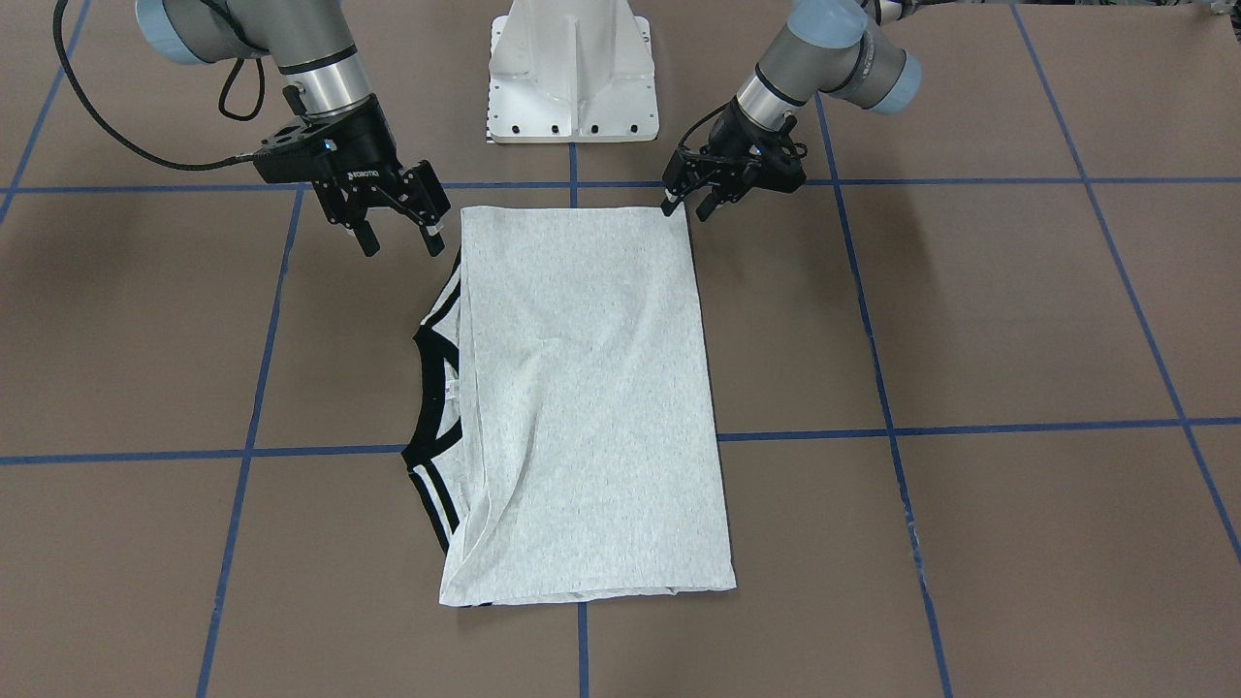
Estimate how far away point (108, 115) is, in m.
1.019
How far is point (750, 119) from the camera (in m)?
0.800
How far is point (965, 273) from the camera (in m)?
0.964
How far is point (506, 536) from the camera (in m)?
0.766
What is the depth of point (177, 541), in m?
0.767
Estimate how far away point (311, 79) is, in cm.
61.8
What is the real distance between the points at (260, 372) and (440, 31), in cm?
64.4
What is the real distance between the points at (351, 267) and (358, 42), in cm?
43.7
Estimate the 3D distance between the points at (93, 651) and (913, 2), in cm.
121.4
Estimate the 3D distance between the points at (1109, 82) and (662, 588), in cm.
113.7
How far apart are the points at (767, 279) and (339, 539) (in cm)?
64.5
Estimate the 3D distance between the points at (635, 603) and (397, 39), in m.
0.965
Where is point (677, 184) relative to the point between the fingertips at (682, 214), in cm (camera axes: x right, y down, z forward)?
-1.3, -2.3, -7.6
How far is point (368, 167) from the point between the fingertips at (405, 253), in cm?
12.1
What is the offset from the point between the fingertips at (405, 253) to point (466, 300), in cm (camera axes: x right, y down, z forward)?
4.1, 4.4, 12.5
